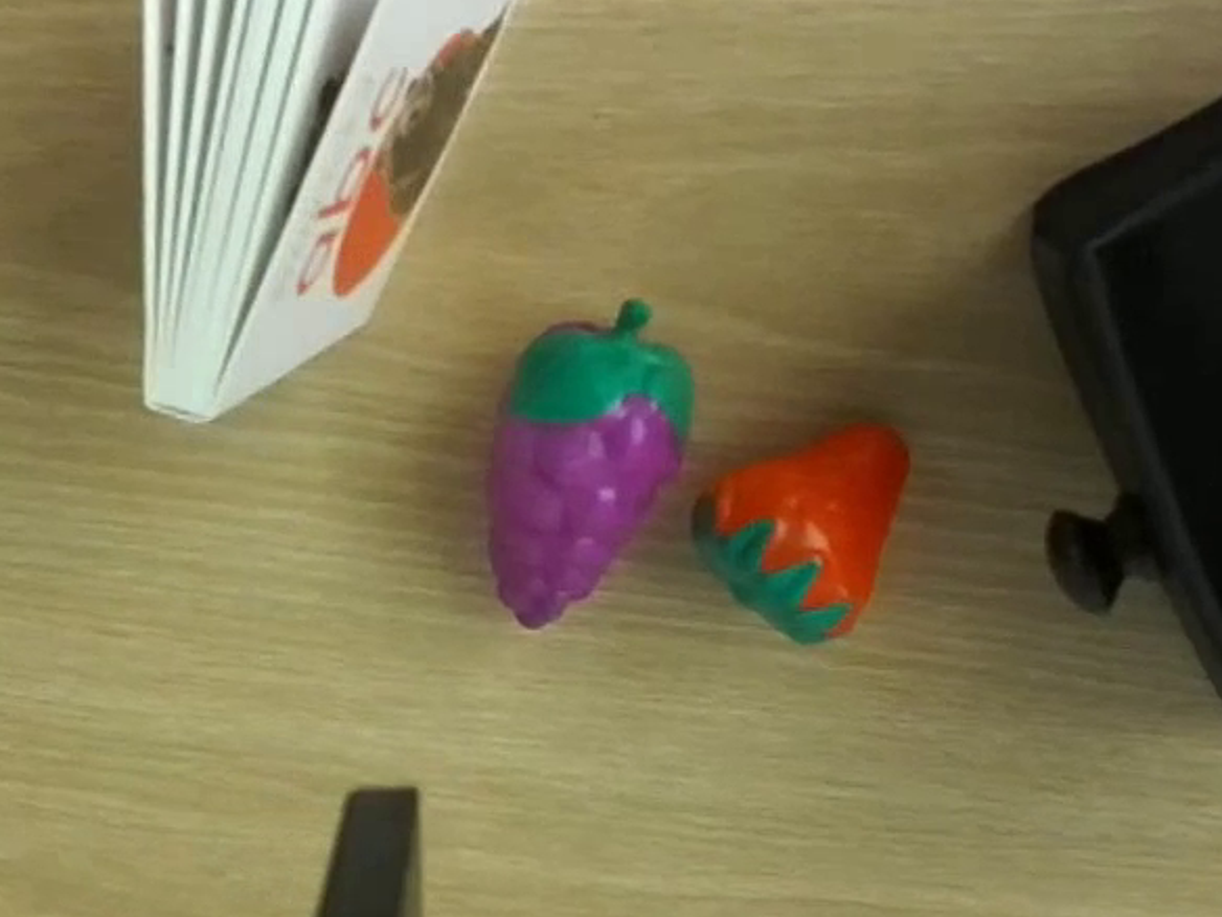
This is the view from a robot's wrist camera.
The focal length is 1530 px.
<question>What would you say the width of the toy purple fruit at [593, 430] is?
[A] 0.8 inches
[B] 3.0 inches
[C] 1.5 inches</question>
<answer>[C]</answer>
